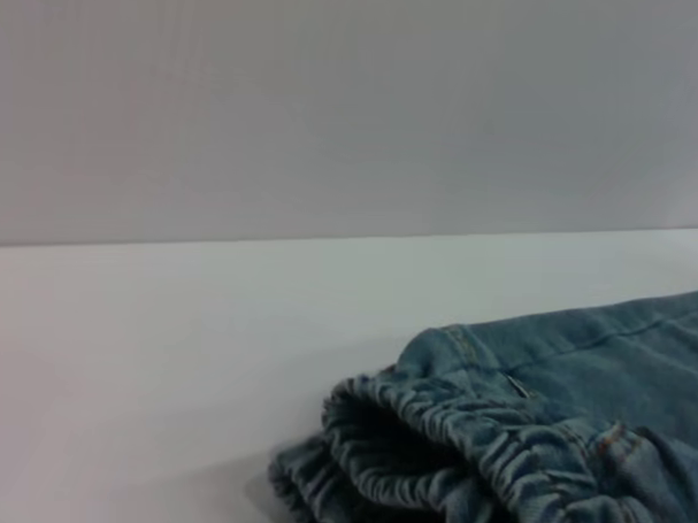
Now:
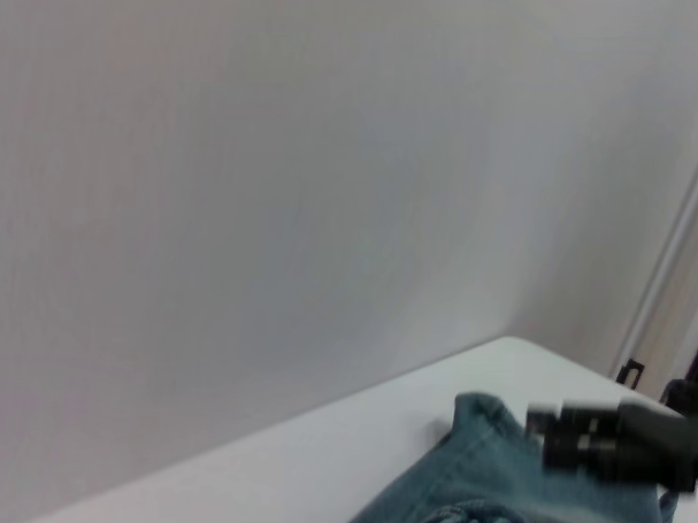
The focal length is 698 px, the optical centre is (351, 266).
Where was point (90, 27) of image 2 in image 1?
out of view
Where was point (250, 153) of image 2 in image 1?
out of view
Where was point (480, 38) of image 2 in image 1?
out of view
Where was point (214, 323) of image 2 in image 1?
[528, 106]
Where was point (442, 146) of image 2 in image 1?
out of view
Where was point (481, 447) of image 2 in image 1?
out of view
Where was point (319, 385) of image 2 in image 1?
[594, 211]
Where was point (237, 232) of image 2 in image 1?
[570, 14]
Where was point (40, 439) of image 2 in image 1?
[379, 169]
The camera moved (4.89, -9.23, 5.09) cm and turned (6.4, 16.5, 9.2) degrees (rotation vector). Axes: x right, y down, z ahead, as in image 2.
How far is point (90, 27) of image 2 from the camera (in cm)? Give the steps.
Match in image 1: out of view, so can't triangulate
Depth by eye ≈ 28.8 cm
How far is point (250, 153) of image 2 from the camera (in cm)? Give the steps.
Match in image 1: out of view, so can't triangulate
Depth by eye ≈ 39.2 cm
